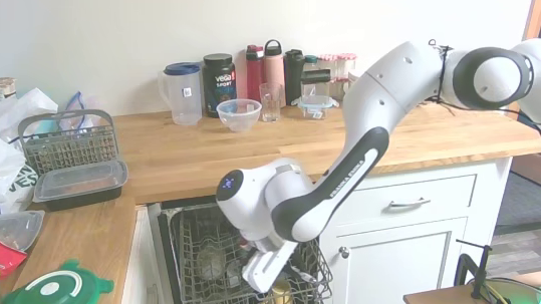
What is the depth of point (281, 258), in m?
0.872
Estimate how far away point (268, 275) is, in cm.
84.9
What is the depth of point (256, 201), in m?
0.761
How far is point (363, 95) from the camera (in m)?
0.708
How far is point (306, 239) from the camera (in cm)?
70.4
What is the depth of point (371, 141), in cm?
67.8
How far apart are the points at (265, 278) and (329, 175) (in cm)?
29.8
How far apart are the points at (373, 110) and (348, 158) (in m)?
0.094
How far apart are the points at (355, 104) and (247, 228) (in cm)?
31.1
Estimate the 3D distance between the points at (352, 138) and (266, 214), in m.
0.227
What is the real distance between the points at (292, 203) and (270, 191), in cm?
7.1
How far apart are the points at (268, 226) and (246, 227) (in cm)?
4.7
